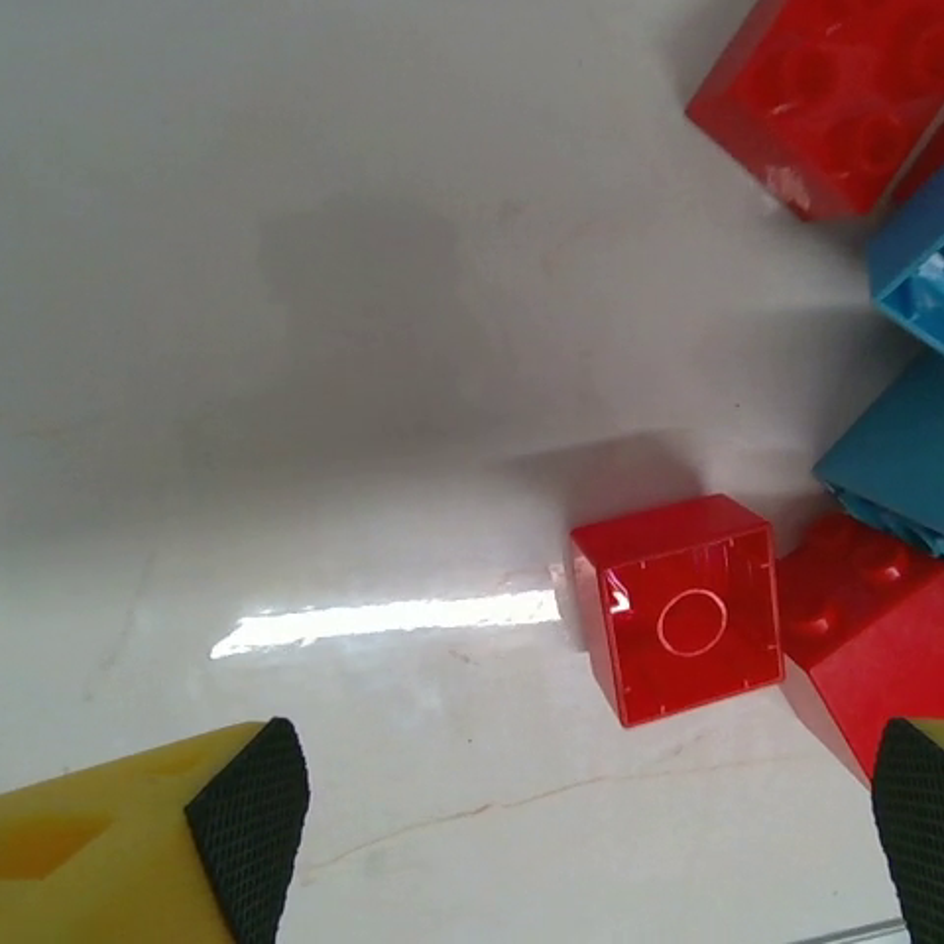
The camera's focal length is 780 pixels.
> Suppose the robot spins its wrist half a turn around the camera's viewing axis. Would the red lego at (x=677, y=579) then appear right or left of the light blue brick at (x=943, y=467)?
Right.
> If the image centre were the origin and the x-axis pointed left, would the light blue brick at (x=943, y=467)'s x value be negative or positive?
Negative.
> The red lego at (x=677, y=579) never gets reached by a sideways scan starting at the image centre if the scan goes which way, right or left?
Left.
